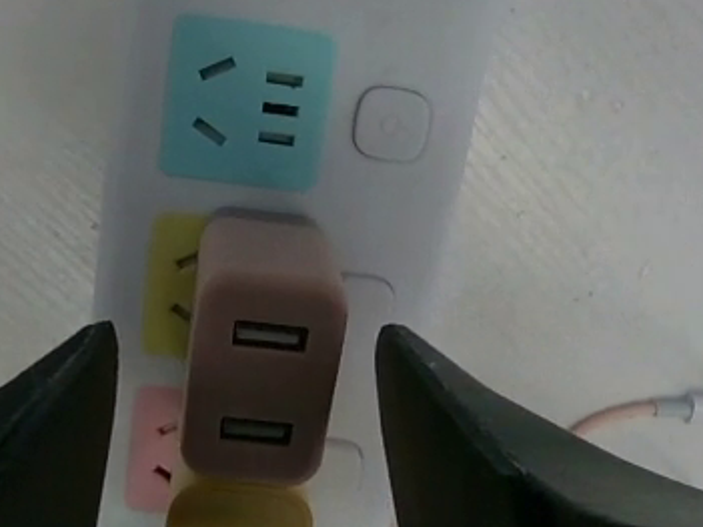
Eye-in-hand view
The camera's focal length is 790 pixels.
| distant one of the spot at (27, 485), the spot at (491, 81) | the spot at (491, 81) |
| closer to camera (the spot at (177, 343) vs the spot at (447, 323)) | the spot at (177, 343) |
| farther from camera (the spot at (573, 247) vs the spot at (315, 171)) | the spot at (573, 247) |
| measured distance the spot at (27, 485) to the spot at (177, 343) | 8.5 cm |
| the spot at (643, 181) camera depth | 21.3 cm |
